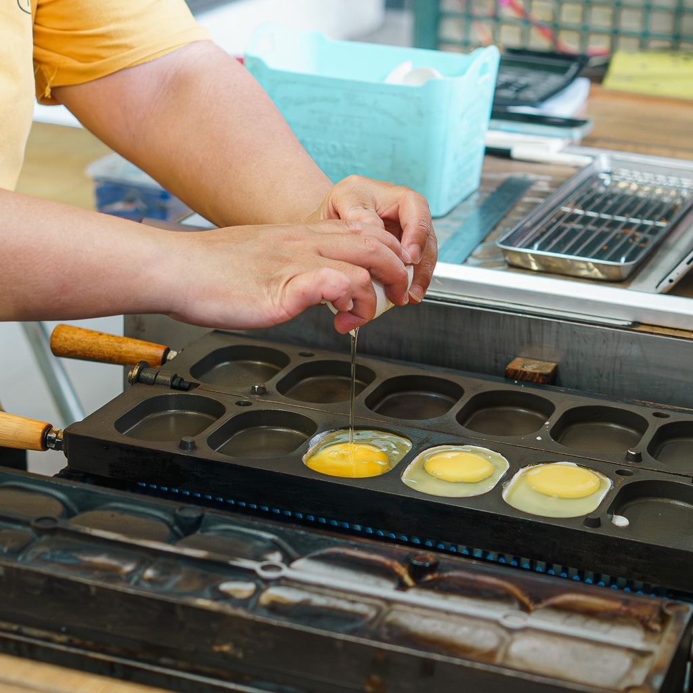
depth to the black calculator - 200.6 cm
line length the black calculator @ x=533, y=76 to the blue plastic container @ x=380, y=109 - 62.5 cm
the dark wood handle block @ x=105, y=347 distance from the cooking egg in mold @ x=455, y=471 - 34.4 cm
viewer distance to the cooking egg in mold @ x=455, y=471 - 107.6 cm
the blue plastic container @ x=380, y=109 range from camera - 143.7 cm
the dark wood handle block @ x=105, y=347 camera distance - 125.0 cm
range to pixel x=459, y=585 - 95.2 cm
